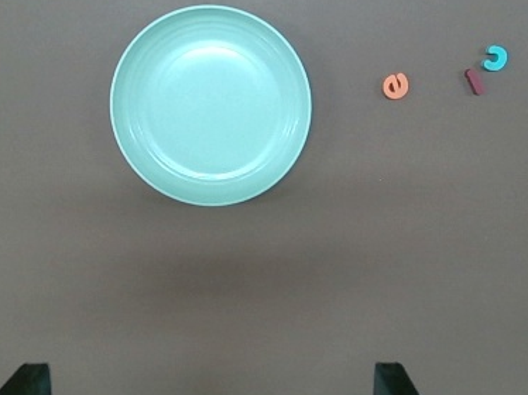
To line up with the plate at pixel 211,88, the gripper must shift left.
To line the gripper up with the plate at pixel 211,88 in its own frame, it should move 2.8 centimetres to the left and 10.9 centimetres up.
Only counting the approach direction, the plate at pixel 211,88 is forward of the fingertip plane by 39.9 centimetres.
